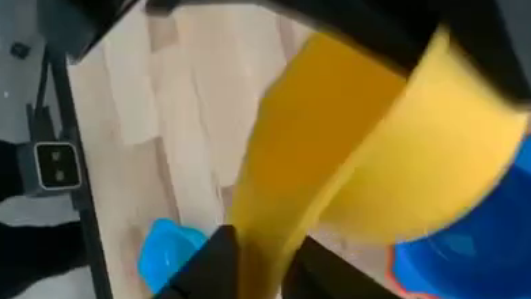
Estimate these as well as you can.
To center the dark blue cup near (489, 243) on the tool axis, the gripper moves 0.132 metres right and 0.062 metres down.
